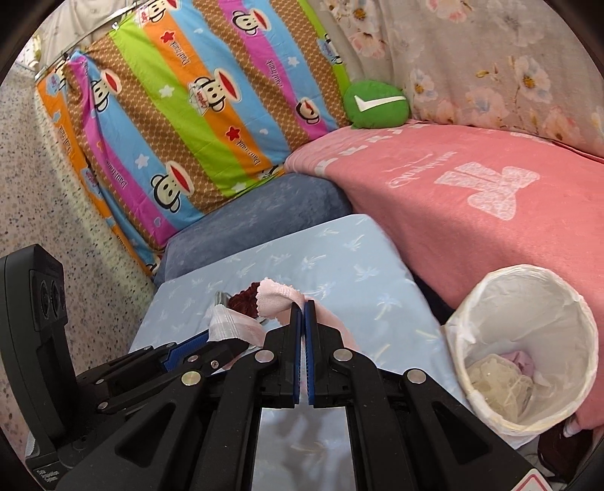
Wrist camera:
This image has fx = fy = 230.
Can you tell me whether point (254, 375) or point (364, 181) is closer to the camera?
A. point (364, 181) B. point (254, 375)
B. point (254, 375)

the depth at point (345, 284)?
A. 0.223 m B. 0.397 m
B. 0.397 m

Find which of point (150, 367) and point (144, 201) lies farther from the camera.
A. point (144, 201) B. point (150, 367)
A. point (144, 201)

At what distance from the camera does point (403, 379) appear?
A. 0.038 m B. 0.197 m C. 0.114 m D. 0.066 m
D. 0.066 m

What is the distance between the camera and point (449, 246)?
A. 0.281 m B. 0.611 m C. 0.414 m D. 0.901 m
C. 0.414 m

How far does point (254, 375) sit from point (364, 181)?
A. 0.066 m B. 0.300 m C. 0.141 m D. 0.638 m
D. 0.638 m

